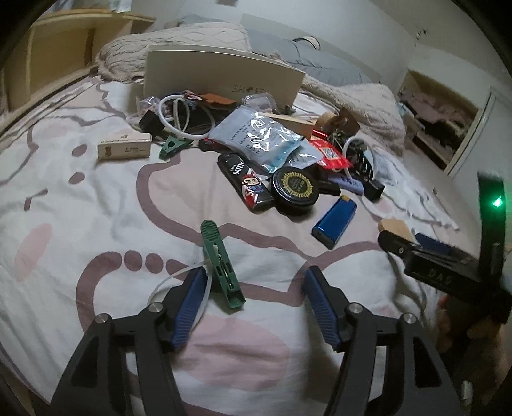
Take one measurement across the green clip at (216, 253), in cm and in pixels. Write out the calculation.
Physical span ≈ 5.2 cm
Opposite edges: (204, 220), (237, 307)
Span in the image = √((237 − 204)² + (307 − 220)²) = 93 px
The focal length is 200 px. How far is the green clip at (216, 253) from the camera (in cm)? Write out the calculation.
Depth = focal length × physical span ÷ span in the image = 200 × 5.2 ÷ 93 = 11.2 cm
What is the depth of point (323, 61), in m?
0.752
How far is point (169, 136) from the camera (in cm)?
18.9
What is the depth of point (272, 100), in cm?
29.8
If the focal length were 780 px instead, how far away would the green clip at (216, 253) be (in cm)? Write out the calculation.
Depth = focal length × physical span ÷ span in the image = 780 × 5.2 ÷ 93 = 43.6 cm
